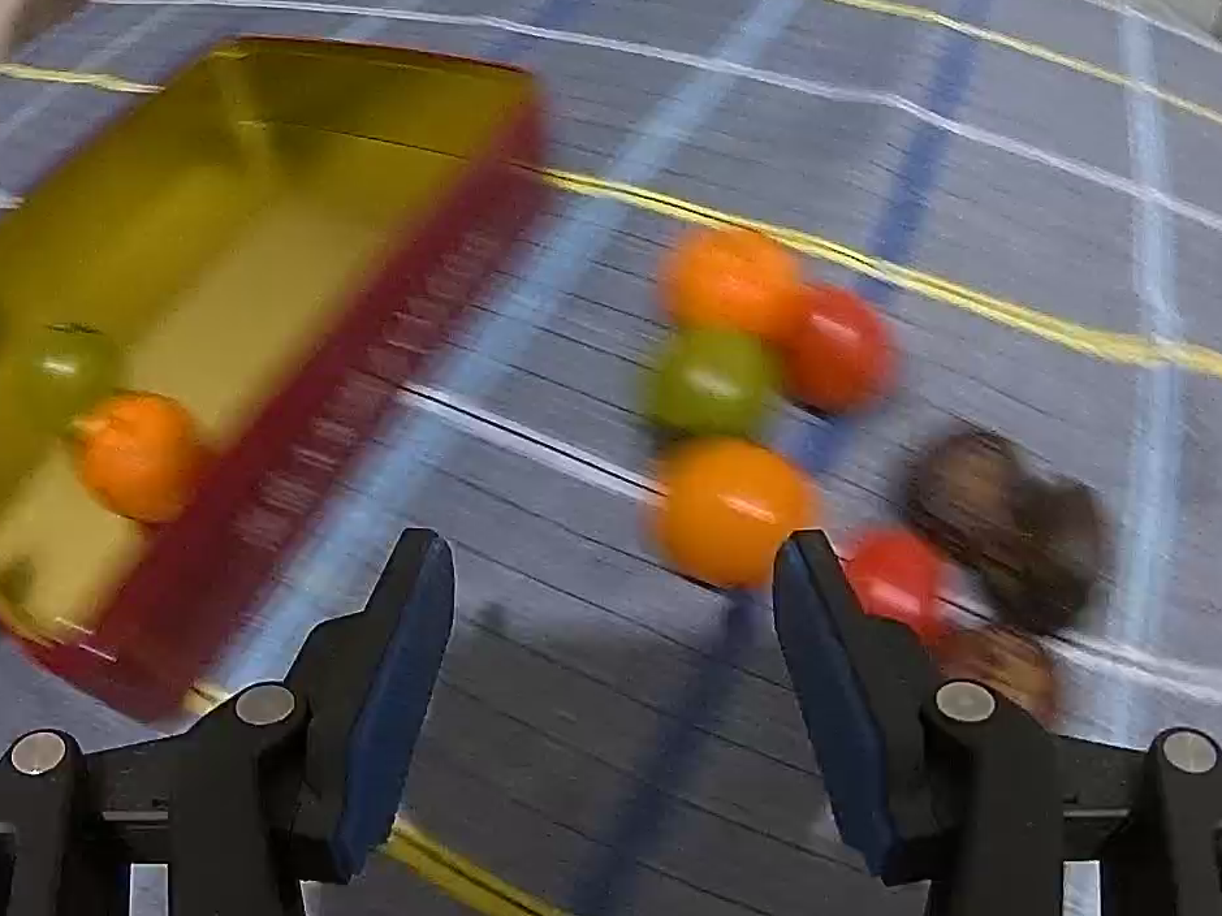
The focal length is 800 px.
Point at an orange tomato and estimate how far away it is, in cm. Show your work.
Location: (728, 277)
Edges: (662, 268), (800, 292)
Span in pixels = √((800 - 662)² + (292 - 268)²) = 140 px
Physical span ≈ 4.0 cm
Distance = focal length · physical span / span in pixels = 800 · 4.0 / 140 = 22.9 cm
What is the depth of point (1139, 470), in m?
0.198
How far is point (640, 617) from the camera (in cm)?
18.4
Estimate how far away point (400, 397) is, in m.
0.230
